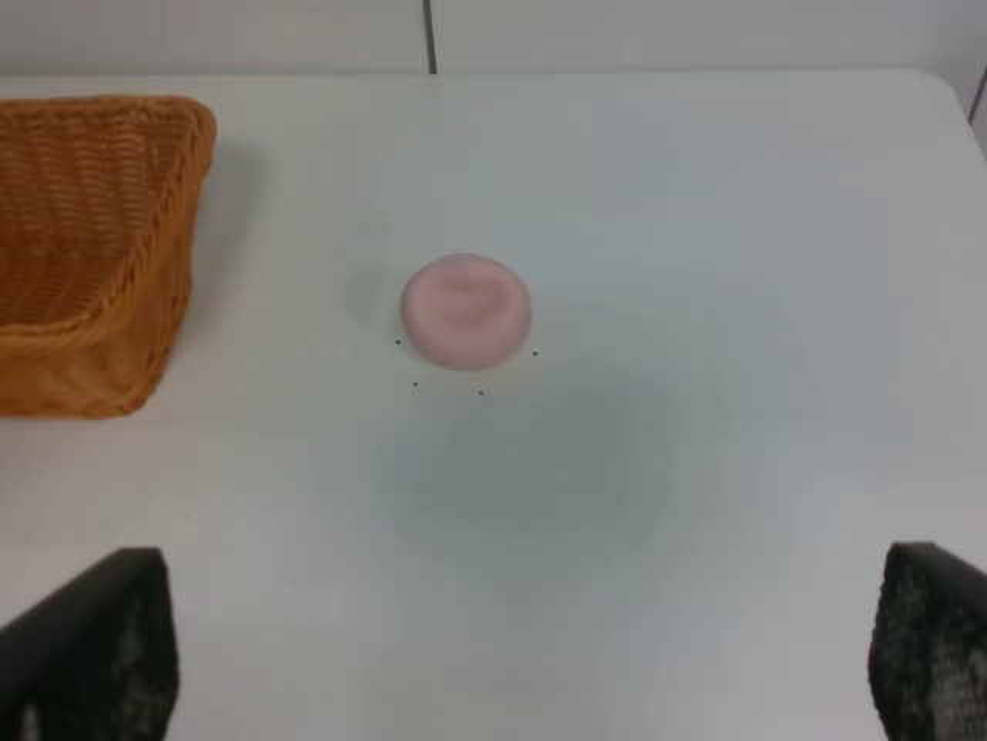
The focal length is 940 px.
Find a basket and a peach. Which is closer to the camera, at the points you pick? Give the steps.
Basket: at (93, 249), depth ~ 55.2 cm
Peach: at (466, 309), depth ~ 48.8 cm
Depths: 48.8 < 55.2
Answer: peach
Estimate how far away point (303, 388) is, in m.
0.489
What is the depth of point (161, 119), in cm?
50.6
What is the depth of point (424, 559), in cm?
42.3
